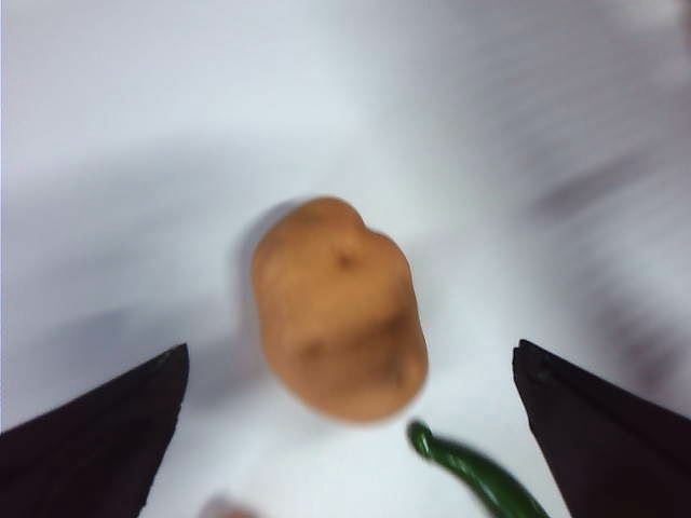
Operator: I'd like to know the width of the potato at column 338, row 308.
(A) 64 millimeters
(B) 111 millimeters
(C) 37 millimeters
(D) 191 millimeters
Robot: A
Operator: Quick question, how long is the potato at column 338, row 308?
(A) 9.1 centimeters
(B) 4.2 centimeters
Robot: A
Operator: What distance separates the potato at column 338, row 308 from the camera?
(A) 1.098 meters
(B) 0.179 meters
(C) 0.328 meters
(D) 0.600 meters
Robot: B
